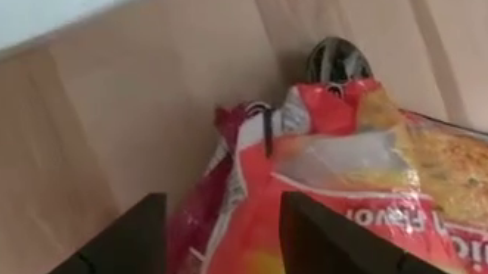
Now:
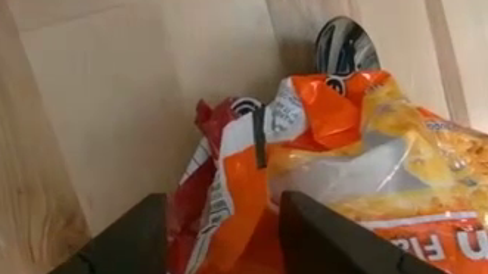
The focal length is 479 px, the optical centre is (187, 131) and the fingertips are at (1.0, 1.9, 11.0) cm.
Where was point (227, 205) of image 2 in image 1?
[243, 190]
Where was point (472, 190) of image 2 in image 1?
[445, 183]
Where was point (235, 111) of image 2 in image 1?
[248, 113]
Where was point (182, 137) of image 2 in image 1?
[202, 139]
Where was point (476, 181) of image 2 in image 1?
[449, 176]
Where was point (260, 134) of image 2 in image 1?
[268, 130]
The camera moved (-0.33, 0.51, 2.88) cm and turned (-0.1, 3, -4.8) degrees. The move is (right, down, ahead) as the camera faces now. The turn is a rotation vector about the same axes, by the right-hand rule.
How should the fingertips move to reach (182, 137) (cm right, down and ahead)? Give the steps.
Same point in image 1: (202, 139)
Lens distortion: small
Without the rotation = (202, 139) rotated by (0.1, -3, 4.8) degrees = (176, 138)
Shift in x = 176 - 182 = -6 px, too small to triangulate
Estimated depth ≈ 15.6 cm
Right of the camera = (x - centre x) * depth / focal length = (182 - 187) * 15.6 / 479 = -0.2 cm
Down from the camera = (y - centre y) * depth / focal length = (137 - 131) * 15.6 / 479 = 0.2 cm
Offset = (right, down, depth) - fingertips = (-0.2, 0.2, 15.6) - (1.0, 1.9, 11.0) = (-1.2, -1.7, 4.6) cm
If I closed now, would that point be between the fingertips? no
